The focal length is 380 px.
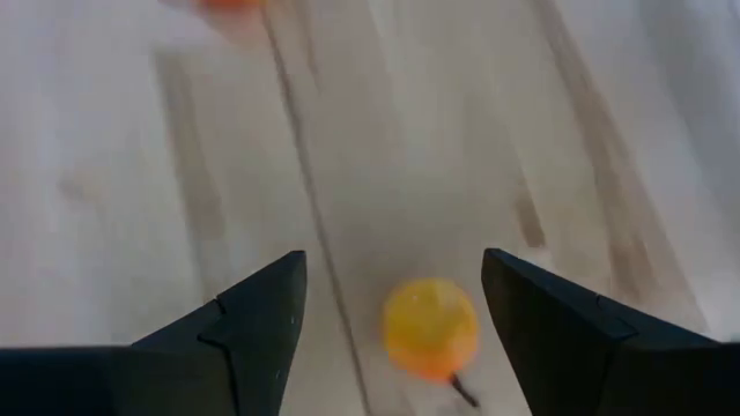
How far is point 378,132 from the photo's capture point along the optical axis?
6.03 inches

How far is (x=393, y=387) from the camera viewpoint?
0.136m

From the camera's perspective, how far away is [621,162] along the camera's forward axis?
169 millimetres

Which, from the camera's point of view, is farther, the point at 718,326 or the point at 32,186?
the point at 718,326

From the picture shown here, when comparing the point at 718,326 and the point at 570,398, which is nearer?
the point at 570,398

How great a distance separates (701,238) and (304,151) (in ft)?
0.589

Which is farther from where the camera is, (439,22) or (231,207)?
(439,22)

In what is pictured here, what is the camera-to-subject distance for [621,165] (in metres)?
0.168

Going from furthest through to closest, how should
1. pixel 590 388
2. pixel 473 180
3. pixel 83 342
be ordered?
pixel 473 180 → pixel 83 342 → pixel 590 388

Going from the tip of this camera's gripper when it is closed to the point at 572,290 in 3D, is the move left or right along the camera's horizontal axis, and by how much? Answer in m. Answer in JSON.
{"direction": "right", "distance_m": 0.032}

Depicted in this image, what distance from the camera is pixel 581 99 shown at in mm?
171

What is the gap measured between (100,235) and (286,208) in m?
0.064

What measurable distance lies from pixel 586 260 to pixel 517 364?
90 millimetres

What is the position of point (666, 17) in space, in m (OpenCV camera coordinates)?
(0.151, -0.094, 0.188)

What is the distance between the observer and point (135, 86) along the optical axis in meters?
0.141

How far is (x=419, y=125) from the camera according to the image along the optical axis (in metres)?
0.156

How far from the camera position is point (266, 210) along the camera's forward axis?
0.140m

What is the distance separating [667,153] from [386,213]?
0.138m

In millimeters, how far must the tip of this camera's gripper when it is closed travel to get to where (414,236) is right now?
40

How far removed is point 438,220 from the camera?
0.150m

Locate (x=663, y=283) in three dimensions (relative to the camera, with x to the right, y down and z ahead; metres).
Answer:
(0.127, 0.034, 0.161)

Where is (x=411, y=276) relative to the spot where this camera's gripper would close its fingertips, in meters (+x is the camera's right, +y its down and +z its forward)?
(0.006, 0.009, 0.035)

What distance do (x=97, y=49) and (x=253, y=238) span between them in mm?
93

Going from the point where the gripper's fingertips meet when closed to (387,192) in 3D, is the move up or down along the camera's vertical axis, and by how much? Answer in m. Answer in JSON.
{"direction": "up", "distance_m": 0.023}

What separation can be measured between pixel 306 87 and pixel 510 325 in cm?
11.4

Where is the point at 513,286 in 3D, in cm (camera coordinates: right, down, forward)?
(3.4, 1.9, 8.8)

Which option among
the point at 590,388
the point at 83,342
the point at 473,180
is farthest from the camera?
the point at 473,180
